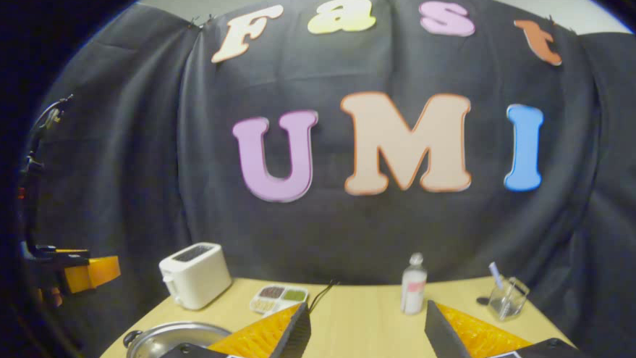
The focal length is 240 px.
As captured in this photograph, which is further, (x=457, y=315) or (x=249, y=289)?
(x=249, y=289)

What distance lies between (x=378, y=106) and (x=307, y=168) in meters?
0.29

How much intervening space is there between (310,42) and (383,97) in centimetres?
33.6

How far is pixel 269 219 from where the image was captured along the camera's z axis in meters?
0.75

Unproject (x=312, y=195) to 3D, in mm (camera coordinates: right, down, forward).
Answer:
(-18, 55, 701)

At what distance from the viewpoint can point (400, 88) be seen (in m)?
0.59

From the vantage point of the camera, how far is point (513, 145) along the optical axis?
1.680 feet

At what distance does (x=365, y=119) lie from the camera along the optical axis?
628 mm

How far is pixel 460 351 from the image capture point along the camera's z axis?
0.192 feet

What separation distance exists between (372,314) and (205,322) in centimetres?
46.6

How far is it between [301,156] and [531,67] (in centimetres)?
86.4

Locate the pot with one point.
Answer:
[160,338]

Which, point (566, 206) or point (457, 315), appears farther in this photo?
point (566, 206)

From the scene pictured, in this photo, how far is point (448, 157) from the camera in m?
0.57

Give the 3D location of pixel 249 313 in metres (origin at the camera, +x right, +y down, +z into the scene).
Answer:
(-0.215, 0.407, 0.532)

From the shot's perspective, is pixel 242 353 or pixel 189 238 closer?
pixel 242 353

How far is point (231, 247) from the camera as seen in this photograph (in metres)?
0.81

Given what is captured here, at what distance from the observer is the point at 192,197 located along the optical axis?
0.81 metres
